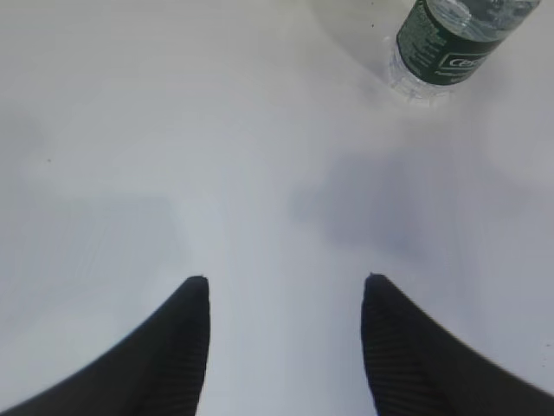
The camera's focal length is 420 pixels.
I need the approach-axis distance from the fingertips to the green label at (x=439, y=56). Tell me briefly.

Around 182 millimetres forward.

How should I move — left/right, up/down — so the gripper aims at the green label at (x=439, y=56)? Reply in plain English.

98 millimetres to the right and 57 millimetres up to line up with the green label at (x=439, y=56).

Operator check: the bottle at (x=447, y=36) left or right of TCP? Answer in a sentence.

I'm going with right.

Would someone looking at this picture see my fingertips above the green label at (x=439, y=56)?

No.

